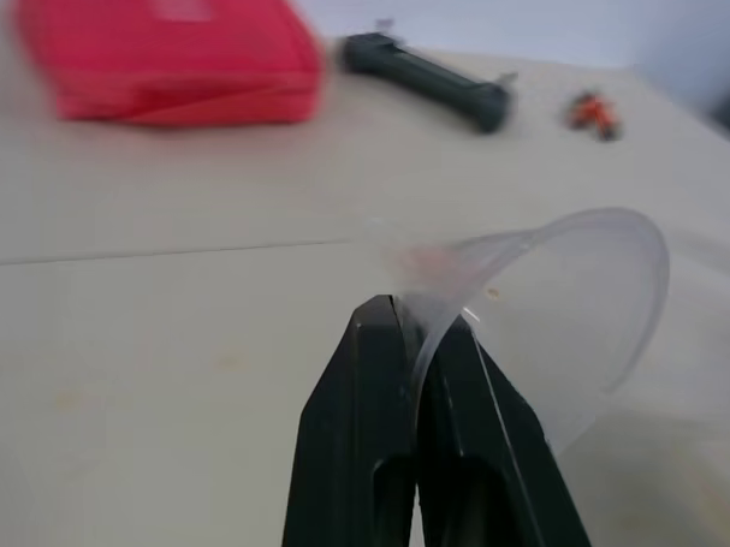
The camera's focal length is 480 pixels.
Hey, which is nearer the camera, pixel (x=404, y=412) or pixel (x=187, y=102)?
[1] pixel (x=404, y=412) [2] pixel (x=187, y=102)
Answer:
1
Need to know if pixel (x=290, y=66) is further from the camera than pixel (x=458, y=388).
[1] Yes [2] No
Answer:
1
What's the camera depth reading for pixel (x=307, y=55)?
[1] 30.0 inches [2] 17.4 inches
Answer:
2
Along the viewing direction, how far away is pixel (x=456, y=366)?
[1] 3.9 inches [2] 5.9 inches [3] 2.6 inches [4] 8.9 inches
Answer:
3
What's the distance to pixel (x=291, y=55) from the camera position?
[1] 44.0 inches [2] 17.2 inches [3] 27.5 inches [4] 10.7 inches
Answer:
2
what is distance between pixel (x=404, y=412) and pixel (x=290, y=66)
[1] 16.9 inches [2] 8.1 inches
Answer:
1
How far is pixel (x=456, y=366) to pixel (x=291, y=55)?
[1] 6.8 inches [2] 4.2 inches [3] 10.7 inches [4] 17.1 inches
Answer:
4
